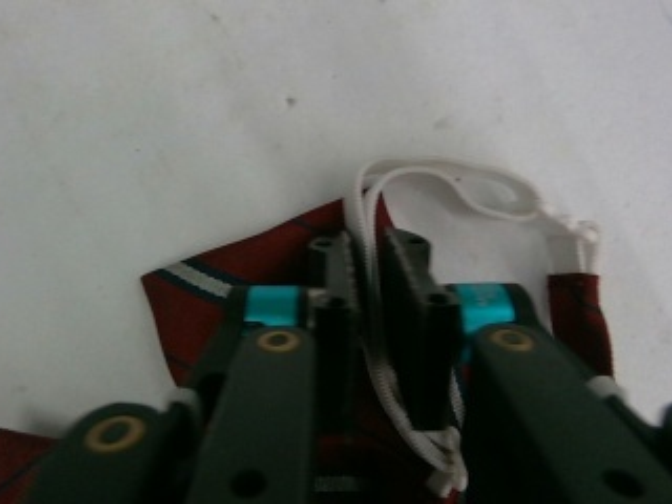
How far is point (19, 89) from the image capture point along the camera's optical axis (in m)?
0.102

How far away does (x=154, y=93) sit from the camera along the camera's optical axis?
0.107 m

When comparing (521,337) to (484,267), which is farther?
(484,267)

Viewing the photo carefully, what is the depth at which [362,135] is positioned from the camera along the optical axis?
11.4 cm

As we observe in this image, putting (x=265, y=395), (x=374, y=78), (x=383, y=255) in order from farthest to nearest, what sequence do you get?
(x=374, y=78) > (x=383, y=255) > (x=265, y=395)

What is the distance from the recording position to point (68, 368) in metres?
0.103

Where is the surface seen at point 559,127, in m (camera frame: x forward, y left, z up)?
(0.122, -0.059, 0.033)

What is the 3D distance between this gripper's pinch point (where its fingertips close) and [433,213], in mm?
27

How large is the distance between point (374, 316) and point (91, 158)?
0.075 metres

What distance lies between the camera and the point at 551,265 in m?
0.118

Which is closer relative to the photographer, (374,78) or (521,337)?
(521,337)

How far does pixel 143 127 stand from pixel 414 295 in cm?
7.6

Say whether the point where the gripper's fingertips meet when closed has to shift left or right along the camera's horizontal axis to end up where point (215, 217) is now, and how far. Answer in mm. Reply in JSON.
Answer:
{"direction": "left", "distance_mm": 34}

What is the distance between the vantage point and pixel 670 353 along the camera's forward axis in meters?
0.125

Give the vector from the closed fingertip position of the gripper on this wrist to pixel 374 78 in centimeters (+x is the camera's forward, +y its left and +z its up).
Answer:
(0.2, -0.5, 5.2)

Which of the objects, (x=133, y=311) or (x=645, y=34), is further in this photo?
(x=645, y=34)

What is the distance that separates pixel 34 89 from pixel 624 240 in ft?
0.501

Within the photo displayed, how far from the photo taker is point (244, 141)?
110 millimetres

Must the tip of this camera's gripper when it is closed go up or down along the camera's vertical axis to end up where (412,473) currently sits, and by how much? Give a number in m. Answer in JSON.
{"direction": "down", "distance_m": 0.037}

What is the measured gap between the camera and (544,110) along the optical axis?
12.1 cm

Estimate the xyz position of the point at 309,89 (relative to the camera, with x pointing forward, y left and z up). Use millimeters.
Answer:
(112, 7, 40)

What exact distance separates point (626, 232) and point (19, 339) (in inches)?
6.06

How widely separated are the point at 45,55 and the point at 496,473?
0.408ft

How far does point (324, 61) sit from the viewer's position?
0.113 metres

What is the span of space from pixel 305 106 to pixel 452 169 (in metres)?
0.039

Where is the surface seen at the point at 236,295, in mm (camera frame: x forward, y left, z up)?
(82, 18, -8)

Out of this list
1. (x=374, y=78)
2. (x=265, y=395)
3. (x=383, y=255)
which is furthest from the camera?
(x=374, y=78)
